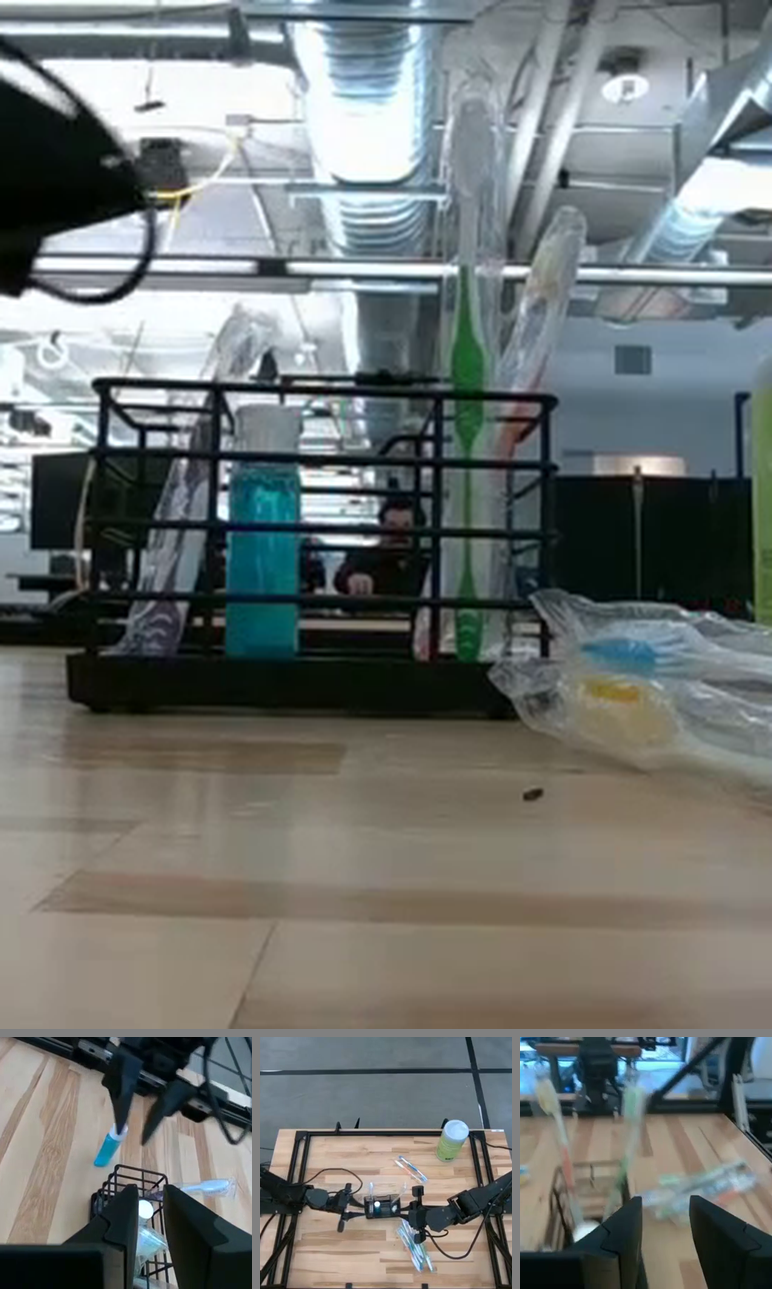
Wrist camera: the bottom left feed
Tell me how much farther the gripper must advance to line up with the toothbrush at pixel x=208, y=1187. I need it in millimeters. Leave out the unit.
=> 156
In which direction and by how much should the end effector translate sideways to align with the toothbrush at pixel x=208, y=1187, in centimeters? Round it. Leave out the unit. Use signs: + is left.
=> -8
